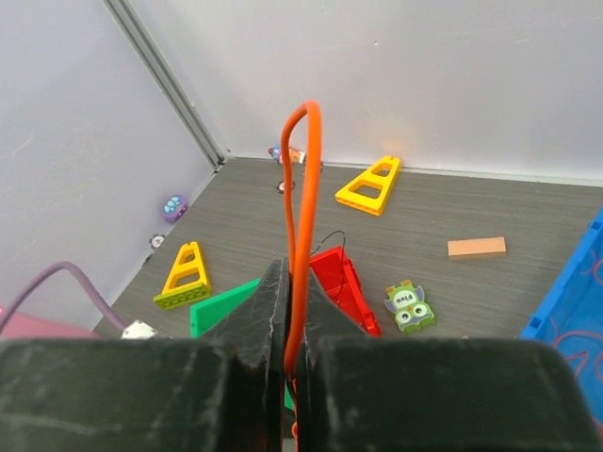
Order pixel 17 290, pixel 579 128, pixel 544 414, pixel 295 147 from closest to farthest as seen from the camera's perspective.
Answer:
pixel 544 414 → pixel 579 128 → pixel 17 290 → pixel 295 147

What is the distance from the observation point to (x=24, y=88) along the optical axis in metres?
0.67

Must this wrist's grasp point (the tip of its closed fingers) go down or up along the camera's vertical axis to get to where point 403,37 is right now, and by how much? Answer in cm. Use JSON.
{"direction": "up", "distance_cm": 28.6}

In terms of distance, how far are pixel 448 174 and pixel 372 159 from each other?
152 mm

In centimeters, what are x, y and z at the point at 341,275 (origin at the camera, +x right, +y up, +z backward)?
(5.8, -7.2, -59.5)

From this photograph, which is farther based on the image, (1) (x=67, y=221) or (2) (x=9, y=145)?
(1) (x=67, y=221)

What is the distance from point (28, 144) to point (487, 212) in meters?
0.77

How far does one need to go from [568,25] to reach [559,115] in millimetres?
124

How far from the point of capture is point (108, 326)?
2.493ft

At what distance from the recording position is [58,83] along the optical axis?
2.346 feet

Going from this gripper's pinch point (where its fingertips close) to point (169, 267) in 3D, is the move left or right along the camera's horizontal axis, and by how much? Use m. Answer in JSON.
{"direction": "left", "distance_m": 0.256}

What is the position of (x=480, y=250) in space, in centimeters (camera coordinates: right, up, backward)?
(25.1, -3.4, -57.0)

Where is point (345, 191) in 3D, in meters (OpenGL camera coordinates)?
(0.079, 0.062, -0.742)

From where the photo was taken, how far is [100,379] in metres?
0.03

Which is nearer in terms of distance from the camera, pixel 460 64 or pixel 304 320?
pixel 304 320

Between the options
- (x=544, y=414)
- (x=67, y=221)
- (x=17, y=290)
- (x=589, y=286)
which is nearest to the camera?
(x=544, y=414)

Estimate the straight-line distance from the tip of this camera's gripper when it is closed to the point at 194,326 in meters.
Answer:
0.47

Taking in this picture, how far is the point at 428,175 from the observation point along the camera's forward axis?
71.8 cm

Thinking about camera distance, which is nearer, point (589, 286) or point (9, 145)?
point (589, 286)

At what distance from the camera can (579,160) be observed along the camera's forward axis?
1.948 ft

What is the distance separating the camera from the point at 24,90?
0.67 m

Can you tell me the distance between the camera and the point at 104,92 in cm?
78.5

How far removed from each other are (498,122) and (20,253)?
0.82 metres

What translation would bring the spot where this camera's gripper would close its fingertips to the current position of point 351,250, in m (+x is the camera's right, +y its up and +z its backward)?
(0.086, -0.023, -0.517)

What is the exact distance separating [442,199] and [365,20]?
0.30 meters

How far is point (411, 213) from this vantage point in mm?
675

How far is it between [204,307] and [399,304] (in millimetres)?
277
